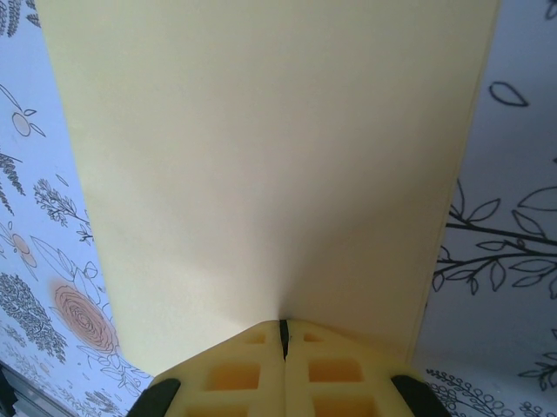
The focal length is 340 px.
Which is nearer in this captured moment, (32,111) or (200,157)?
(200,157)

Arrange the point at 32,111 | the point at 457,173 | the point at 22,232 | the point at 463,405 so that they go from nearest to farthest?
the point at 457,173, the point at 463,405, the point at 32,111, the point at 22,232

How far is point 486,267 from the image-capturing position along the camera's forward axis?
2.41 inches

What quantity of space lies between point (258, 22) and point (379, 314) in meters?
0.065

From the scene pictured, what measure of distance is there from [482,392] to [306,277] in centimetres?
4.5

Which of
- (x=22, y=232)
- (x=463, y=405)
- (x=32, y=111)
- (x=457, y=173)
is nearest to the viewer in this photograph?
(x=457, y=173)

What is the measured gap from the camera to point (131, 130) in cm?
8.6

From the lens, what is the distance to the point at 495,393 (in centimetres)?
7.2

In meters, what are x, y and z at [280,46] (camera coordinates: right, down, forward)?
(0.000, -0.029, 0.061)

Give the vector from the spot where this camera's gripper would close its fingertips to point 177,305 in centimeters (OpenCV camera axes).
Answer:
(-3.5, -0.4, 1.7)

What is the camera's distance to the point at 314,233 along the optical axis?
0.074 m

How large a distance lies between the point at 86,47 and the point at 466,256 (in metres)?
0.097

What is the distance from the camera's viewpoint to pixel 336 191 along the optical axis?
0.068m

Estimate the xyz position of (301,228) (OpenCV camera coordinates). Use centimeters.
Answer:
(0.5, 0.4, 7.5)

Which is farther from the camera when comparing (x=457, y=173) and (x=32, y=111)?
(x=32, y=111)

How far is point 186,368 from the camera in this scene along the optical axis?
6.6 centimetres

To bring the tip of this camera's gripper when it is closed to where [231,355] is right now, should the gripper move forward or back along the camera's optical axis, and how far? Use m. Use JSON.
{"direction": "back", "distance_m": 0.023}

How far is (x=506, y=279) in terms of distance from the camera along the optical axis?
0.061 metres

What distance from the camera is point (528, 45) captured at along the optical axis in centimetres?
4.6

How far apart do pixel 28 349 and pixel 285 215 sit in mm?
233

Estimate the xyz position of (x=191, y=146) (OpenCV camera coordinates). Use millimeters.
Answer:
(-21, -14, 79)

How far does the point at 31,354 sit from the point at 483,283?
0.262m

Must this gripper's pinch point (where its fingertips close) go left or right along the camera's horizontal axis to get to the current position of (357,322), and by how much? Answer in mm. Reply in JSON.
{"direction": "right", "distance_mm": 17}

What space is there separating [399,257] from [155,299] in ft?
0.274

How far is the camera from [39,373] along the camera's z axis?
8.91 inches

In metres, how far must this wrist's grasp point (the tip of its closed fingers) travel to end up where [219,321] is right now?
0.022

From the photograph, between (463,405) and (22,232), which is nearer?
(463,405)
